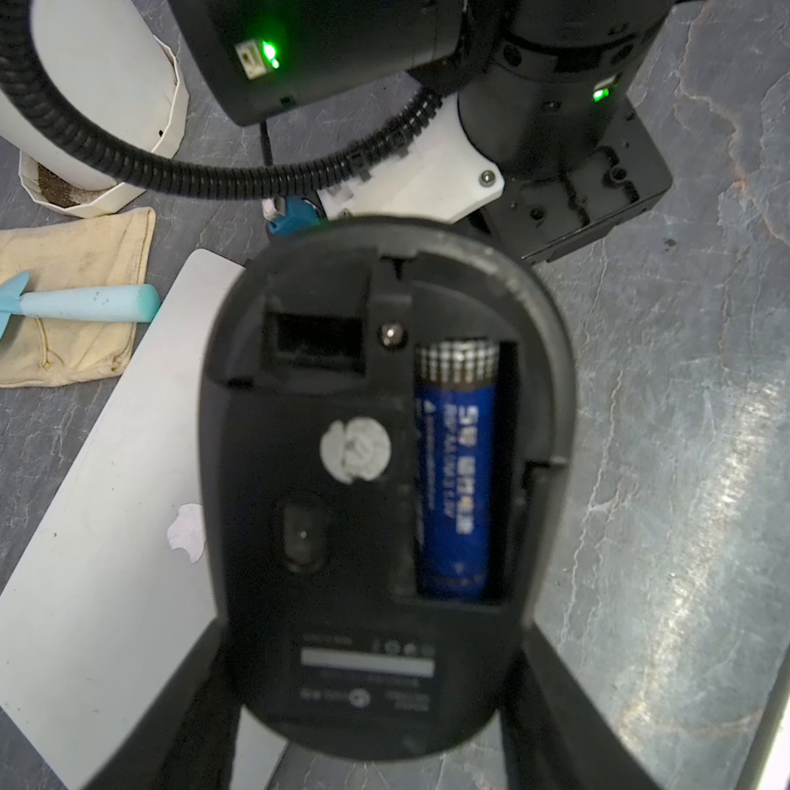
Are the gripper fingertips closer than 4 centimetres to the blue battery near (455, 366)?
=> no
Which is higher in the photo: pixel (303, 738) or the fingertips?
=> the fingertips
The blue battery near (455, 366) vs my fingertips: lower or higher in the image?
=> higher
